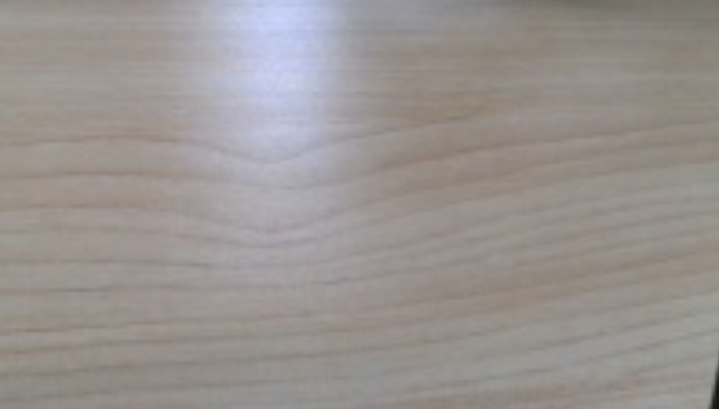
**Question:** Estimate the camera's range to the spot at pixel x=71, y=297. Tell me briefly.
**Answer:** 154 mm, roughly.

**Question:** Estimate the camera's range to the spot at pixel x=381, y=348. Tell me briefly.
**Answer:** 156 mm, roughly.

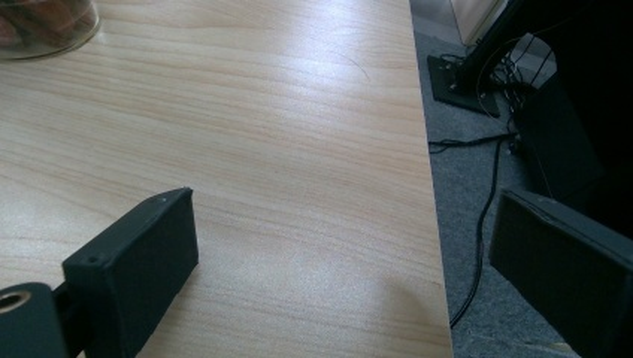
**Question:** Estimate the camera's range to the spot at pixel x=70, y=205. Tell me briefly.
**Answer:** 102 mm, roughly.

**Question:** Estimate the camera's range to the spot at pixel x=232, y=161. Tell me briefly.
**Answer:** 125 mm, roughly.

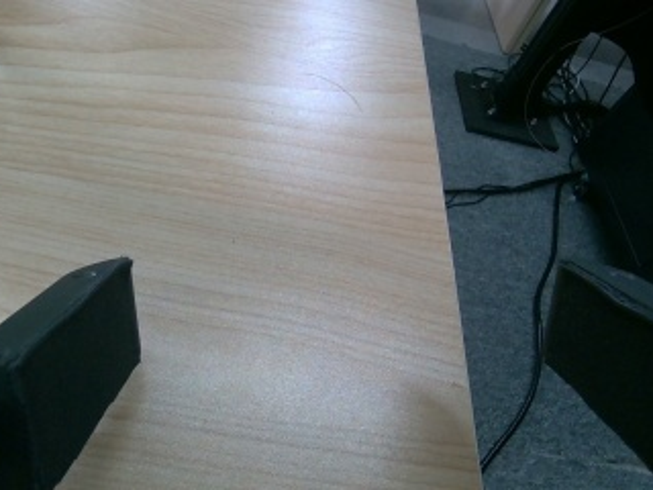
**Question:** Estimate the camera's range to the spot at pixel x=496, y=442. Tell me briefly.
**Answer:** 773 mm, roughly.

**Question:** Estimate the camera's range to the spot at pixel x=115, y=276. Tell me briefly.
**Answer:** 76 mm, roughly.

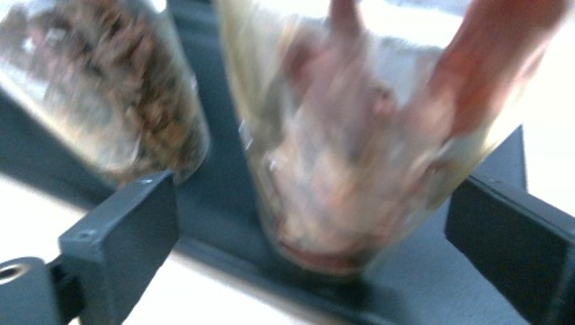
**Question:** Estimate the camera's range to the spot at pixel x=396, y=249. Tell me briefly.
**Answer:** 139 mm, roughly.

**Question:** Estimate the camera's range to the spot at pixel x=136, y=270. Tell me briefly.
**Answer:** 72 mm, roughly.

